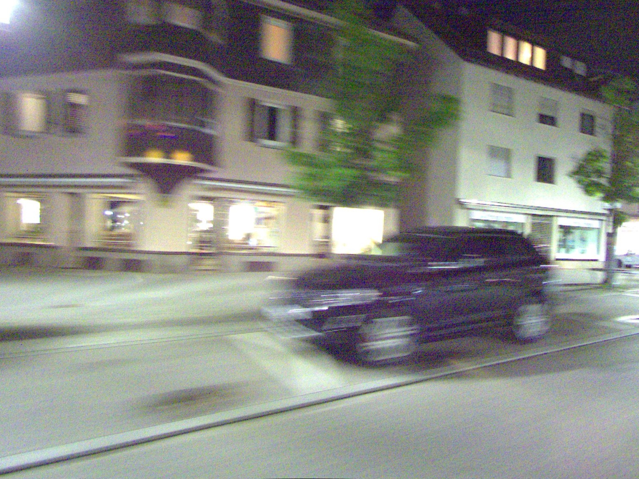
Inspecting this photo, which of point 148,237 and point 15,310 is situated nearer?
point 15,310

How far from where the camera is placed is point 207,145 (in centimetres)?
1290

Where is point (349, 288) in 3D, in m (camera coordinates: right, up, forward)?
(0.35, -0.55, 4.60)

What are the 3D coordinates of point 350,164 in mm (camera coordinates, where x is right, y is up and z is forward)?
(564, 1348, 7361)

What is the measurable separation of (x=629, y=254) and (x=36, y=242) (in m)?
35.5

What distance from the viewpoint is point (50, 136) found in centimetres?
1366

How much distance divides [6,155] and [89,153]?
12.2 feet

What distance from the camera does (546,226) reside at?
856 inches

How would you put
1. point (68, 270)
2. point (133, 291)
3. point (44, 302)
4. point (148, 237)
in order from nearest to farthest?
point (44, 302) < point (133, 291) < point (68, 270) < point (148, 237)

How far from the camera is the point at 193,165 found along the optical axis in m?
12.8

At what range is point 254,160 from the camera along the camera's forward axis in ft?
45.9

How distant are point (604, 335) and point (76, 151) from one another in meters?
15.4

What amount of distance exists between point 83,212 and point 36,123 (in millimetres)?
3771

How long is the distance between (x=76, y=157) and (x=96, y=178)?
1.45 meters

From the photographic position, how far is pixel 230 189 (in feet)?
44.8

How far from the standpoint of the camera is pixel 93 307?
6543 mm

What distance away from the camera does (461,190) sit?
18428 millimetres

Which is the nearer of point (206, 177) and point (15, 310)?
point (15, 310)

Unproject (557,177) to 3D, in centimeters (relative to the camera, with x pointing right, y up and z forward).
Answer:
(1283, 323, 2153)

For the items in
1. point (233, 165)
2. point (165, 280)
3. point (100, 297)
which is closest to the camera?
point (100, 297)

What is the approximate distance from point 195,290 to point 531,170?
18.7 m

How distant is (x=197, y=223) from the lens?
13.7m

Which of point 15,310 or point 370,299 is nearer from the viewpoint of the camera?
point 370,299
